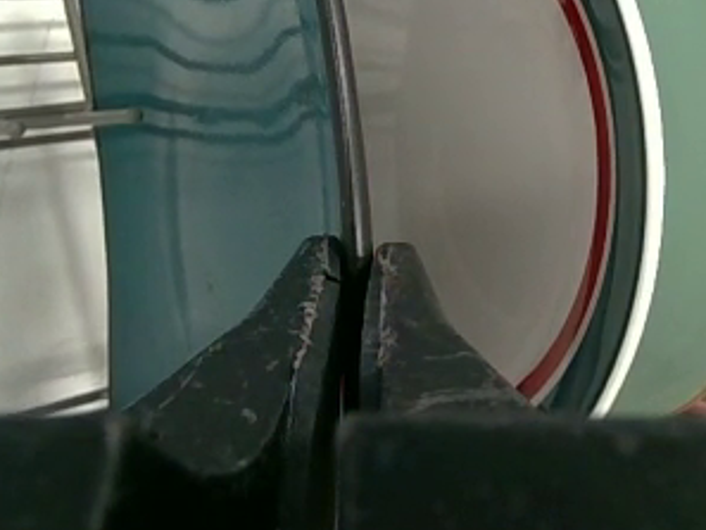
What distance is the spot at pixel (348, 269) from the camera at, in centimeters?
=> 13.3 cm
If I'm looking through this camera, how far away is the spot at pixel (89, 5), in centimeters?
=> 26.9 cm
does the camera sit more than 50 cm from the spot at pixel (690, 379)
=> Nope
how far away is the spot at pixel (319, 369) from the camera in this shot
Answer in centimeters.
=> 9.8 cm
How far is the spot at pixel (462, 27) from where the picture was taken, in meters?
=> 0.243 m
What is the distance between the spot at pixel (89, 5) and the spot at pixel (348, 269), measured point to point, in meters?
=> 0.174 m
